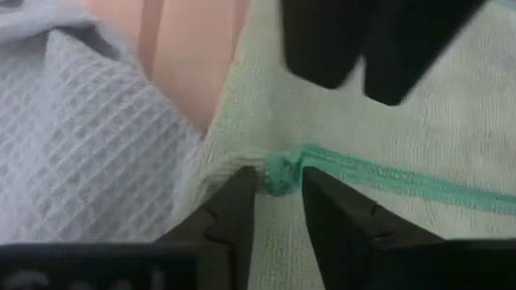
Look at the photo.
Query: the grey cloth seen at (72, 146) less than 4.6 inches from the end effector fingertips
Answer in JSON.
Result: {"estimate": true}
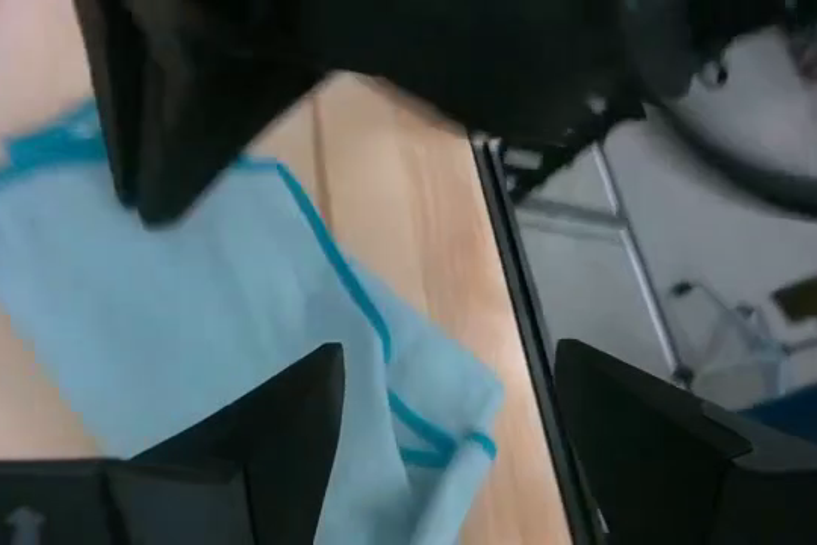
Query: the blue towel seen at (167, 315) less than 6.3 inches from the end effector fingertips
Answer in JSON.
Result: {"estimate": true}
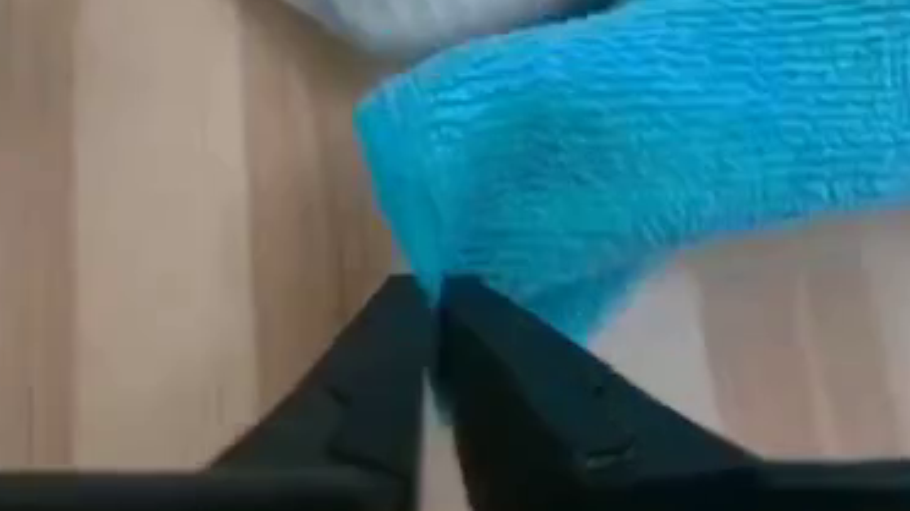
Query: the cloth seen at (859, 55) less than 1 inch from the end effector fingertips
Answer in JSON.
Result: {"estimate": false}
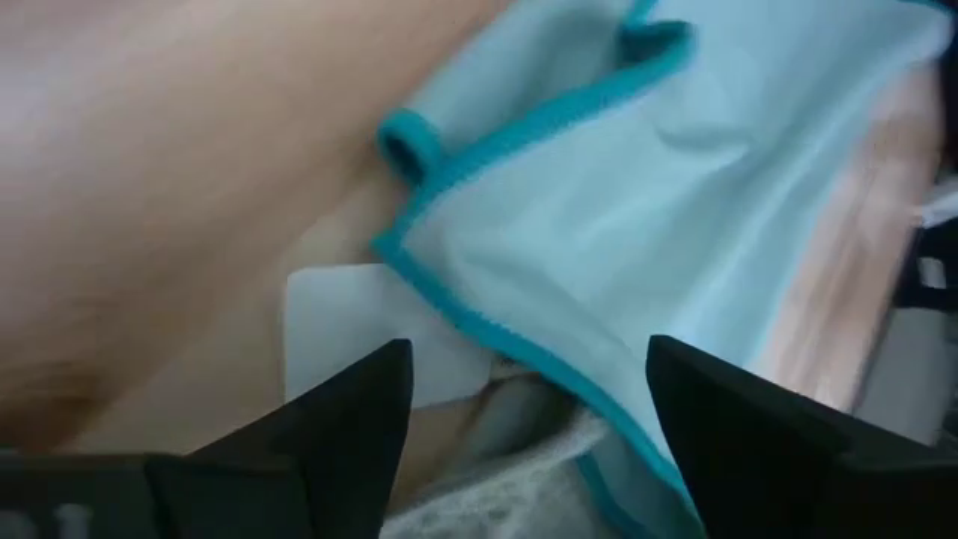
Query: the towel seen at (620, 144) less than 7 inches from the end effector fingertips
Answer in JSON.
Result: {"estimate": true}
